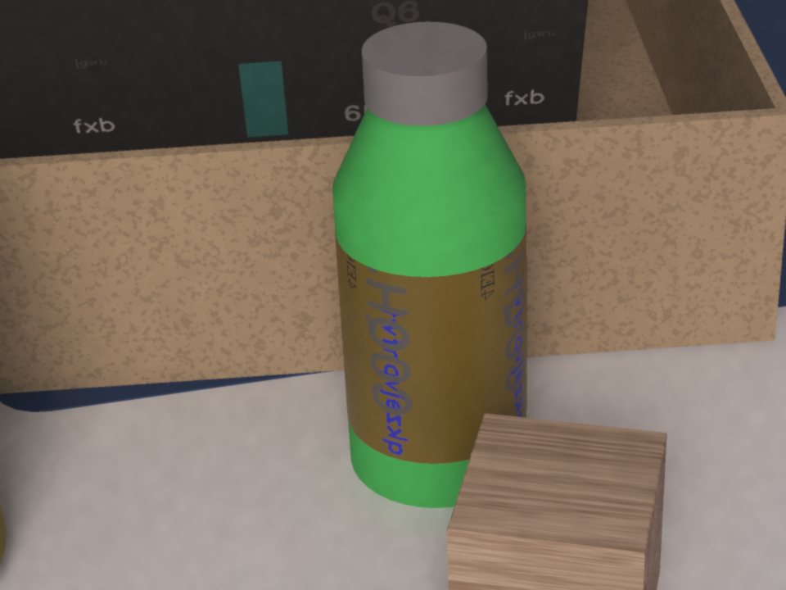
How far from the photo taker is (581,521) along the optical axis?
40.9 centimetres

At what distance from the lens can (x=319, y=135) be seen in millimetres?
620

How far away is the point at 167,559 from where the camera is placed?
0.47 meters

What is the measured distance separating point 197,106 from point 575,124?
0.15 m

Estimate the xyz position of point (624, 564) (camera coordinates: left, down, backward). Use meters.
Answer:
(-0.051, 0.059, -0.402)

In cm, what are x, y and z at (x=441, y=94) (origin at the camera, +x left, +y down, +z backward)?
(-1.1, -4.7, -42.8)

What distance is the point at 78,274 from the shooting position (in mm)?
514

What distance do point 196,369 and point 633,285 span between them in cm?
12.9

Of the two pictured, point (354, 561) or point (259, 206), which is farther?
point (259, 206)

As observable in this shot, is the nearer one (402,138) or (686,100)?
(402,138)

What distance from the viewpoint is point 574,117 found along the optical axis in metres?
0.62

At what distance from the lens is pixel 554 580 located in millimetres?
409

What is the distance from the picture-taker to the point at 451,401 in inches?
18.30

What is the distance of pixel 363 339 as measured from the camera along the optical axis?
0.46m

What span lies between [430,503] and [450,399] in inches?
1.36

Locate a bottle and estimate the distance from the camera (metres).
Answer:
(428,265), 0.442 metres

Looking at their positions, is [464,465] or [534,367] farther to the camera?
[534,367]

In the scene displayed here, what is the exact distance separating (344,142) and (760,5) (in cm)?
30.0
